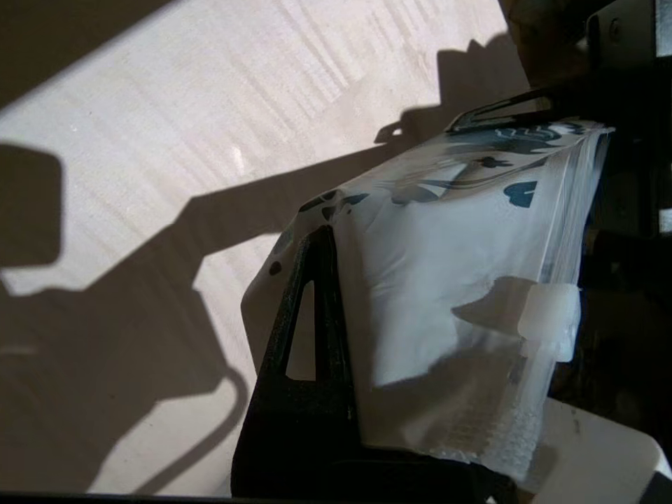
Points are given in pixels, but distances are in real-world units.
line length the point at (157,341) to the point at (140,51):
5.2 in
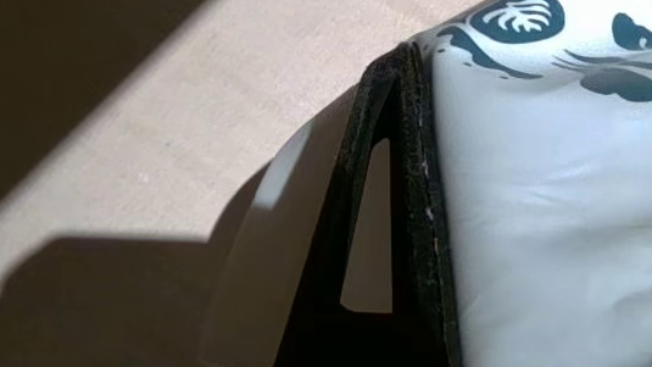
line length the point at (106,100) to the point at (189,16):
1.2 in
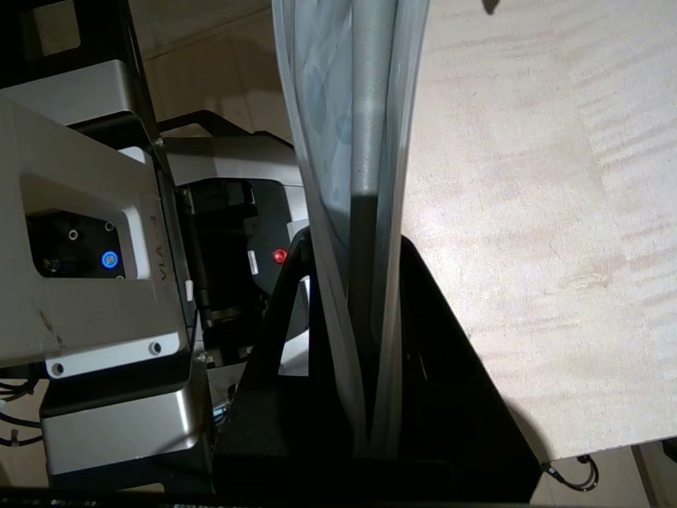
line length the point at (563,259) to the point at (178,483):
14.3 in
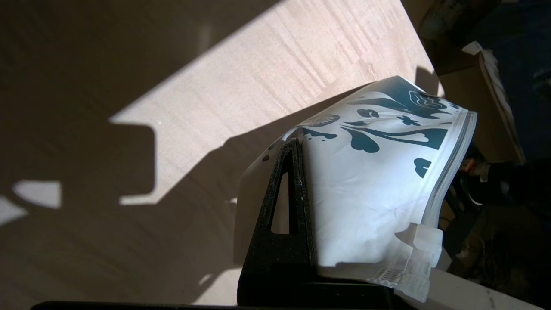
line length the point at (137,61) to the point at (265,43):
3.8 in
